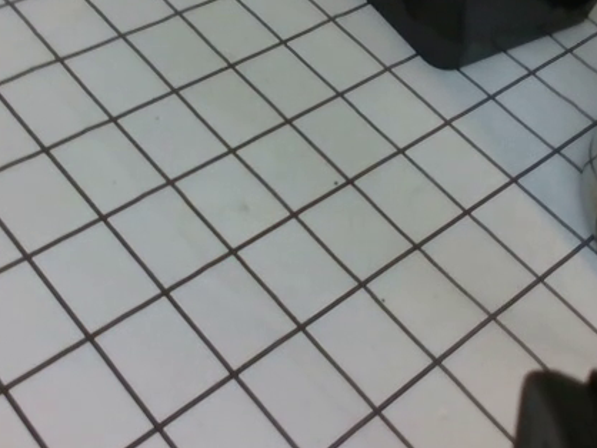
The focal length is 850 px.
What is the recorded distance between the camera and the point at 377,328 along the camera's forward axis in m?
0.402

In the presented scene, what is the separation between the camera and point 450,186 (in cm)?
47.0

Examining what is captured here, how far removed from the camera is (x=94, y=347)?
36.1 cm

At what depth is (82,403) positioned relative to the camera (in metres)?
0.345

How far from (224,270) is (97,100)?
4.82 inches

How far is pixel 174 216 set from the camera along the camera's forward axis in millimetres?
413

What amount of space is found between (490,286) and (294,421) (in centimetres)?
13.1

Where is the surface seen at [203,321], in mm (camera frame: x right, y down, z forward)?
(-42, 44, 381)

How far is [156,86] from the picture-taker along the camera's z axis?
0.465 metres

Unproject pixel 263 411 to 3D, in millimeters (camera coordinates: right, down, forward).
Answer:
(-15, 79, 363)

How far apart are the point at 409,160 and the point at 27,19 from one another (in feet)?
0.745

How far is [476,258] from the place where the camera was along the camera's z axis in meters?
0.443

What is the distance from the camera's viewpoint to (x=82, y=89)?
0.450 m

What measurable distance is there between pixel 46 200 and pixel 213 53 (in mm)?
145

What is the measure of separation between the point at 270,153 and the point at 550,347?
0.551 feet

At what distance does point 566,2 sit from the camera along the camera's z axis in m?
0.564

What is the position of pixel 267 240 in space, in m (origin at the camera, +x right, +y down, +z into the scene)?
(-0.015, 0.008, 0.418)

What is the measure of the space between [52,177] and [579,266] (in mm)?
271
